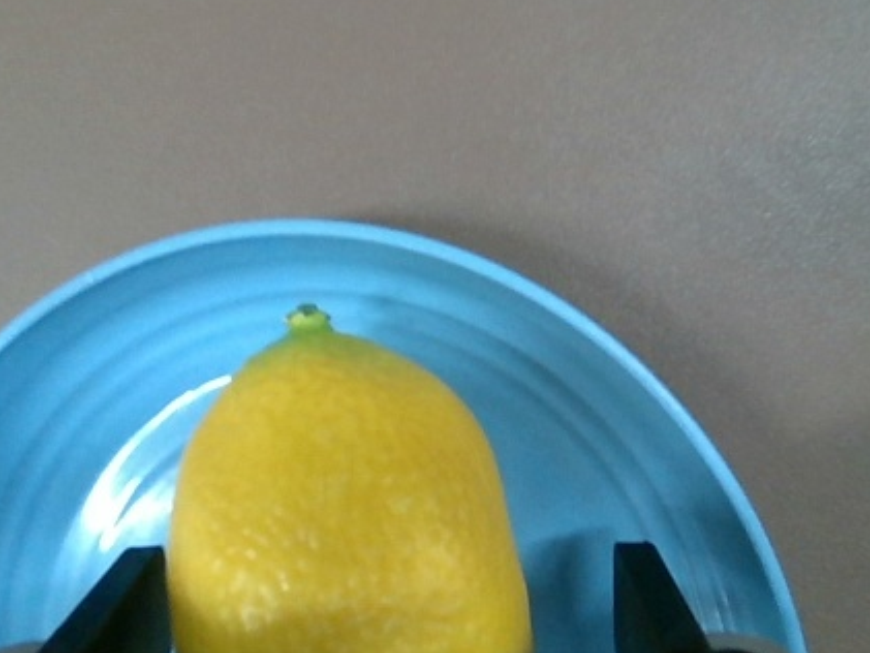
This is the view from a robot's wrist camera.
<question>My fingers vs the blue plate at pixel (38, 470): how far apart, left to right?</question>
<answer>7.6 cm to the left</answer>
<question>Camera distance of the blue plate?</question>
<answer>16.9 cm</answer>
<question>How far do the arm's fingertips sit from the lemon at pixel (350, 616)?</question>
<answer>5.2 cm</answer>
<question>What is the up/down distance the TCP must travel in the tool frame to align with the blue plate?</question>
<answer>1.6 cm up</answer>
